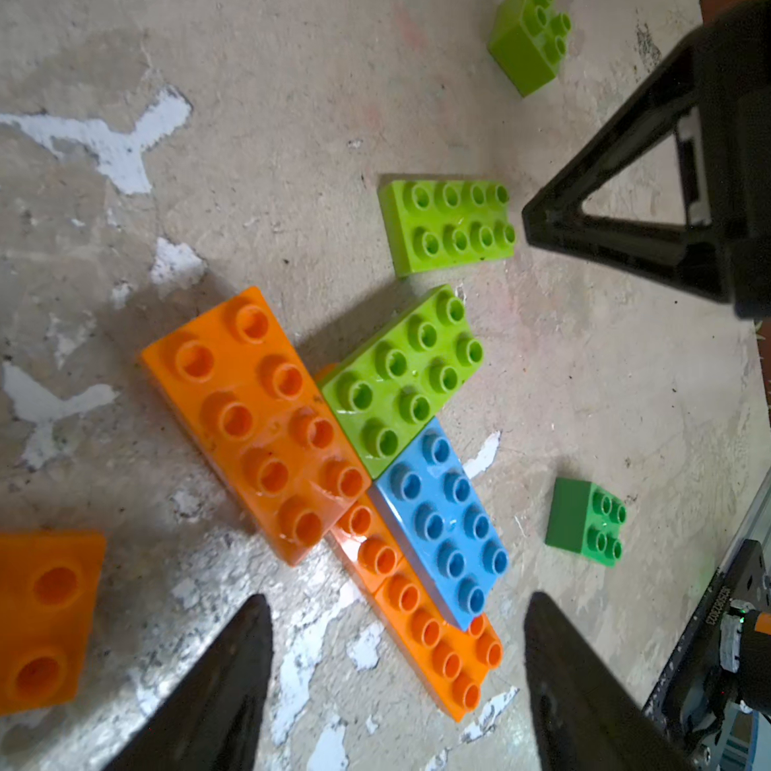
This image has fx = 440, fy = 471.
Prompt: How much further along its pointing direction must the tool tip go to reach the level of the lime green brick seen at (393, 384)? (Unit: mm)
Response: I'd say 64 millimetres.

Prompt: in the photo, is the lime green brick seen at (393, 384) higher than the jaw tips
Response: Yes.

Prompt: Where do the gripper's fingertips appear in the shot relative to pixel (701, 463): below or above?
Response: The gripper's fingertips appear below pixel (701, 463) in the shot.

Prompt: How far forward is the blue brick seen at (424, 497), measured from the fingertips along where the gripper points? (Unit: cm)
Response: Roughly 5.2 centimetres.

